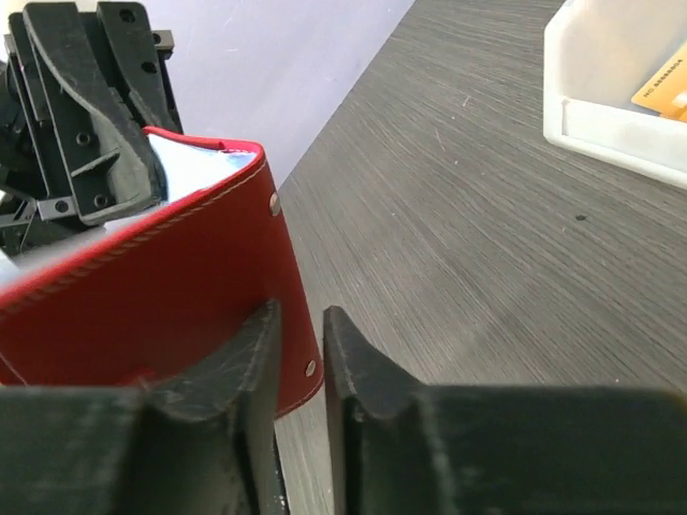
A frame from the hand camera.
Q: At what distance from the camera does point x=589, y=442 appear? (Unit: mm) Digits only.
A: 34
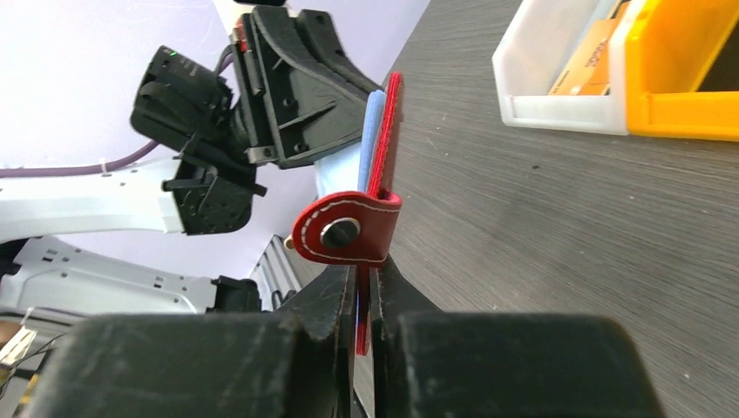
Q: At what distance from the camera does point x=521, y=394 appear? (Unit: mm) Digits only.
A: 31
